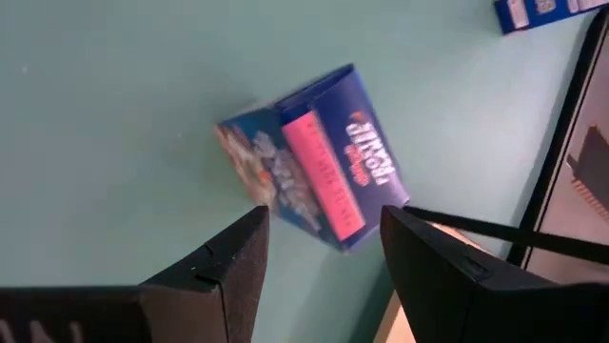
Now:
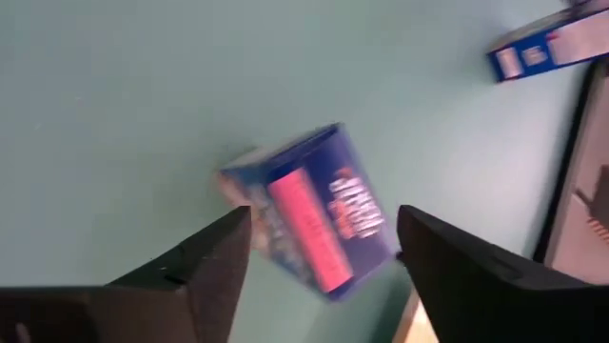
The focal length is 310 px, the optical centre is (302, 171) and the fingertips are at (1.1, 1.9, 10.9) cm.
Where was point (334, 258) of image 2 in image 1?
[347, 207]
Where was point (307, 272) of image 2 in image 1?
[318, 222]
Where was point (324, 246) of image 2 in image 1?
[337, 194]
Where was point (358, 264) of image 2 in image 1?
[370, 213]
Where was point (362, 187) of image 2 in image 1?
[375, 133]
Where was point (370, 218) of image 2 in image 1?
[385, 165]
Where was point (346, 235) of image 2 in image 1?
[361, 182]
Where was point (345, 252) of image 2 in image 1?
[358, 201]
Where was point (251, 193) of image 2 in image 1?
[256, 144]
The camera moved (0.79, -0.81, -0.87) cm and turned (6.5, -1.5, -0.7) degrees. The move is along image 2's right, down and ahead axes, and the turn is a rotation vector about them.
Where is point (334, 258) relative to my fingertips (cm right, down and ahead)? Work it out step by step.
Match in image 1: (347, 207)
Lens distortion: small
With the camera's turn undone = (347, 207) rotated by (-6.5, 1.5, 0.7) degrees = (356, 244)
Parallax in x = 356 - 334 = 22 px
Pixels from centre = 356 - 302 = 54 px
Depth = (focal length * move right - pixels from centre * move ahead) / parallax = (310 * 0.79 - 54 * (-0.87)) / 22 = (244.9 - (-46.98)) / 22 = 291.88 / 22 = 13.3 cm
Right of the camera = (x - centre x) * depth / focal length = (334 - 302) * 13.3 / 310 = 1.4 cm
Down from the camera = (y - centre y) * depth / focal length = (258 - 171) * 13.3 / 310 = 3.7 cm
Offset = (right, down, depth) - fingertips = (1.4, 3.7, 13.3) - (1.1, 1.9, 10.9) = (0.3, 1.8, 2.4) cm
Between the fingers? no
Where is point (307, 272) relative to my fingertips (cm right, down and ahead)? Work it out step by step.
Match in image 1: (318, 222)
Lens distortion: small
With the camera's turn undone = (318, 222) rotated by (-6.5, 1.5, 0.7) degrees = (326, 259)
Parallax in x = 326 - 307 = 19 px
Pixels from centre = 326 - 302 = 24 px
Depth = (focal length * move right - pixels from centre * move ahead) / parallax = (310 * 0.79 - 24 * (-0.87)) / 19 = (244.9 - (-20.88)) / 19 = 265.78 / 19 = 14.0 cm
Right of the camera = (x - centre x) * depth / focal length = (307 - 302) * 14.0 / 310 = 0.2 cm
Down from the camera = (y - centre y) * depth / focal length = (272 - 171) * 14.0 / 310 = 4.6 cm
Offset = (right, down, depth) - fingertips = (0.2, 4.6, 14.0) - (1.1, 1.9, 10.9) = (-0.9, 2.7, 3.1) cm
Between the fingers? no
